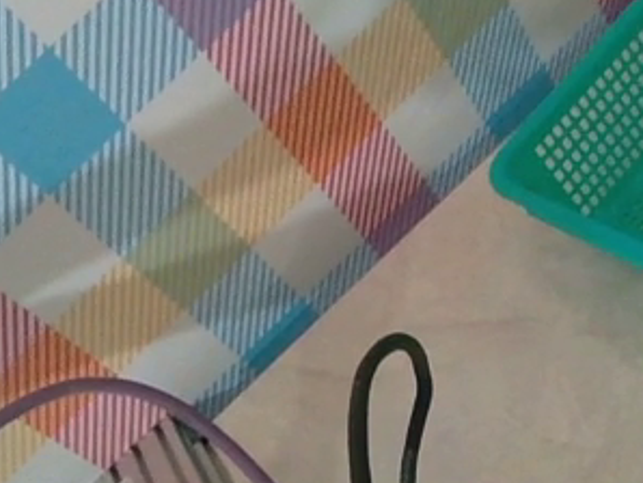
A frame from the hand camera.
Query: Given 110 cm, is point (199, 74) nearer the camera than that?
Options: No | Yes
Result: Yes
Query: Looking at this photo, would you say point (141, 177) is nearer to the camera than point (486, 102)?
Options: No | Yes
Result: Yes
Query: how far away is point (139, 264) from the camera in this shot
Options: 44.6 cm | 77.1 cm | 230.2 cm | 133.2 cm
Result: 77.1 cm
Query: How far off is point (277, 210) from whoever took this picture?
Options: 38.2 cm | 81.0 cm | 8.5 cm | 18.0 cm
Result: 81.0 cm
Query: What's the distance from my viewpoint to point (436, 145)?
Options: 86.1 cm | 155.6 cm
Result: 86.1 cm
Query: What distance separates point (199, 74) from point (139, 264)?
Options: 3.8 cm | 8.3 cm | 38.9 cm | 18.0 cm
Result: 18.0 cm
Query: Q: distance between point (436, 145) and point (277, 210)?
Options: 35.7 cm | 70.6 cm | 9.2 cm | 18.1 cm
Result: 18.1 cm
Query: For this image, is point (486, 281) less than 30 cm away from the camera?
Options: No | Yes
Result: No
